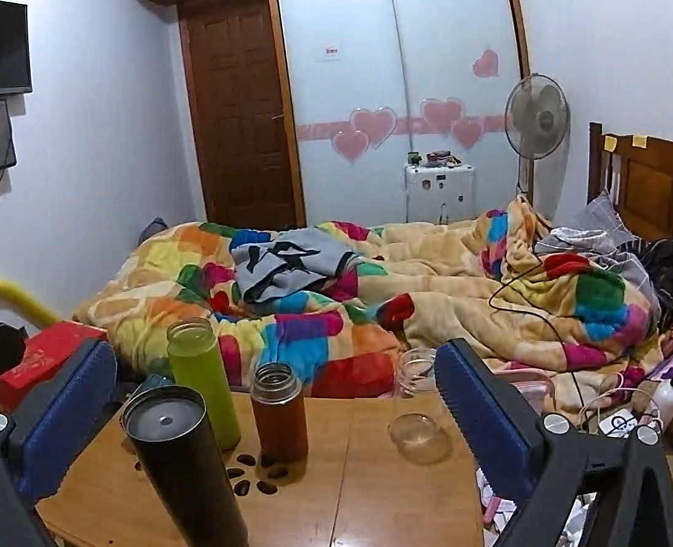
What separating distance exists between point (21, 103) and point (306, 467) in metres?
1.783

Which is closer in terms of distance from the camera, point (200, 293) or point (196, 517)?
point (196, 517)

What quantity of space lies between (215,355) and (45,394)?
0.347 meters

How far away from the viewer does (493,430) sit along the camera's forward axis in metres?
0.090

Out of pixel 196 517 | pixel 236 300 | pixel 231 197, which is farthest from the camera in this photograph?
pixel 231 197

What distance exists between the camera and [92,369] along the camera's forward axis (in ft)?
0.306

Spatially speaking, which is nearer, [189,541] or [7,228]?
[189,541]

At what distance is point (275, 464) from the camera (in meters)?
0.435

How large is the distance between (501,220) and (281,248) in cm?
67.4

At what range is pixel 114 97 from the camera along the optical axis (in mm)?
1845

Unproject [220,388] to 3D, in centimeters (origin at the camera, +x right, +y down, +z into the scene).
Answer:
(-13.3, 13.9, 42.5)

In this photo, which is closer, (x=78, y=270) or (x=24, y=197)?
(x=24, y=197)

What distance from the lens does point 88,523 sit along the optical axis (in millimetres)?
308

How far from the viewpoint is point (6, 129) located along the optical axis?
1.003 m

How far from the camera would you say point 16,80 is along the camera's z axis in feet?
3.280

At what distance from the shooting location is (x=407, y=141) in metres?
2.196

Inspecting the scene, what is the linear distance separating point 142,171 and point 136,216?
0.327 meters

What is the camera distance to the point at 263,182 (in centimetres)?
292.8

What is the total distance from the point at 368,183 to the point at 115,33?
1908 millimetres

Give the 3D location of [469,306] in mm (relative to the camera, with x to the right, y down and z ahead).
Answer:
(294, 76, 805)

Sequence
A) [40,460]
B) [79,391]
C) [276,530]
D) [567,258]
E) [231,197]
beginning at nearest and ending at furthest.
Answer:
[40,460]
[79,391]
[276,530]
[567,258]
[231,197]

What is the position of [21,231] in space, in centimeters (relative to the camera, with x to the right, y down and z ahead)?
(-132.6, -15.1, 121.3)

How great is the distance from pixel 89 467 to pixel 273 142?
2.723 metres
